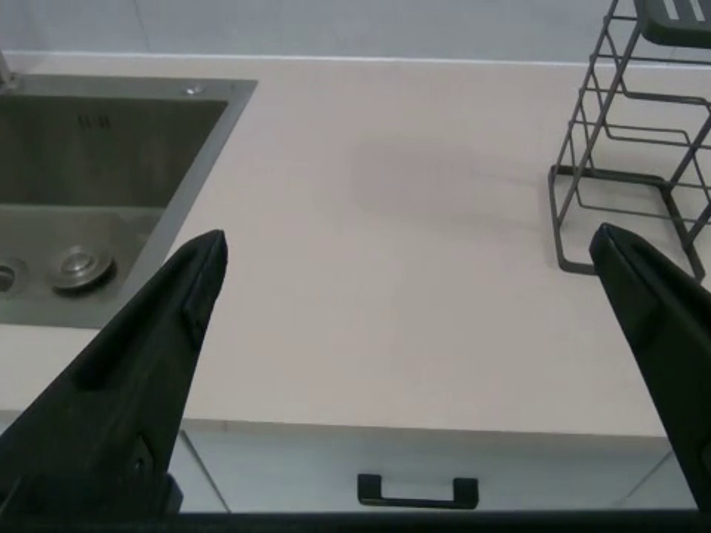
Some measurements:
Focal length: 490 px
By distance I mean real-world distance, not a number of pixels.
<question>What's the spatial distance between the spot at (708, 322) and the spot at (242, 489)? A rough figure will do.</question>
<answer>roughly 17 in</answer>
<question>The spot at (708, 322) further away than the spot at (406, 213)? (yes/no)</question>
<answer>no</answer>
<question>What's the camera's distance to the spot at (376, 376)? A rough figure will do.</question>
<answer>roughly 14 in</answer>
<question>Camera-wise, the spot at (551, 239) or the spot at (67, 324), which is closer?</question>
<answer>the spot at (67, 324)</answer>
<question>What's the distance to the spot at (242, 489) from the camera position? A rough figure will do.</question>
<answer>roughly 18 in</answer>
